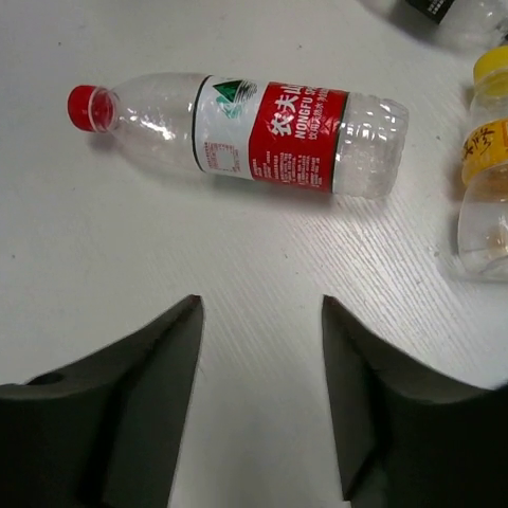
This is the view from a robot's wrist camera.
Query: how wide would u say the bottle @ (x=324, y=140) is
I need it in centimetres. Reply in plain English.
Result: My estimate is 5.9 centimetres.
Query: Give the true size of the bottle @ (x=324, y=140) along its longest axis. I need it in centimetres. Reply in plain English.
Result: Probably 22.6 centimetres.
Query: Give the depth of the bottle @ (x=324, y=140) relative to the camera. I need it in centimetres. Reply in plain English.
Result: Depth: 23.8 centimetres.
